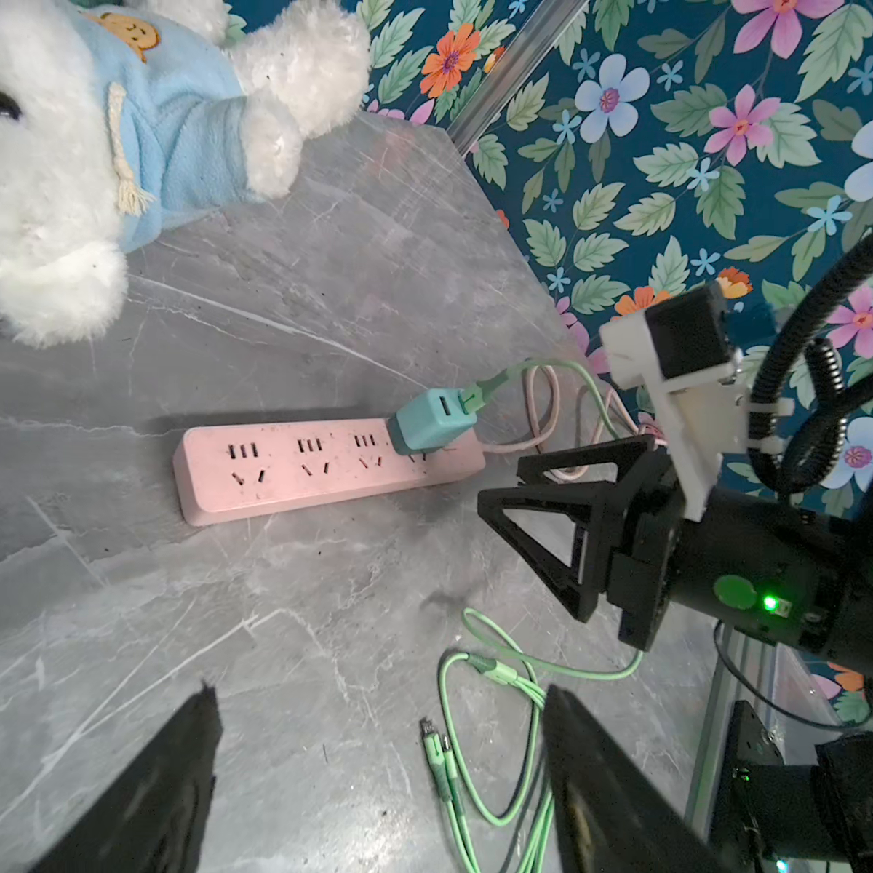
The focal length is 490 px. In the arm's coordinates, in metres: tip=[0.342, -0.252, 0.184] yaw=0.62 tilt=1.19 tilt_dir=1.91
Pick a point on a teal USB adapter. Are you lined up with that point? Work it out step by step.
Teal USB adapter: pixel (428, 423)
Spot straight below the gripper: (164, 773)
Gap right in the image ≈ 0.097 m
Gap up in the image ≈ 0.173 m
Image right, in the arm's axes = (cos(yaw), sin(yaw)) = (cos(0.62), sin(0.62)) = (0.814, 0.581)
Image up, in the arm's axes = (-sin(yaw), cos(yaw)) = (-0.581, 0.814)
Move = gap right * image right + gap up * image up = 0.097 * (0.814, 0.581) + 0.173 * (-0.581, 0.814) = (-0.022, 0.197) m
New position = tip + move = (0.342, -0.252) + (-0.022, 0.197) = (0.320, -0.055) m
Distance to move = sqrt((-0.022)^2 + 0.197^2) = 0.198 m
Lined up (within 0.02 m)? 0.198 >= 0.02, so no
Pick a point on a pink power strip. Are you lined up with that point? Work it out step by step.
Pink power strip: pixel (321, 468)
Spot straight below the gripper: (164, 773)
Gap right in the image ≈ 0.043 m
Gap up in the image ≈ 0.143 m
Image right, in the arm's axes = (cos(yaw), sin(yaw)) = (cos(0.62), sin(0.62)) = (0.814, 0.581)
Image up, in the arm's axes = (-sin(yaw), cos(yaw)) = (-0.581, 0.814)
Move = gap right * image right + gap up * image up = 0.043 * (0.814, 0.581) + 0.143 * (-0.581, 0.814) = (-0.048, 0.141) m
New position = tip + move = (0.342, -0.252) + (-0.048, 0.141) = (0.294, -0.111) m
Distance to move = sqrt((-0.048)^2 + 0.141^2) = 0.149 m
Lined up (within 0.02 m)? 0.149 >= 0.02, so no
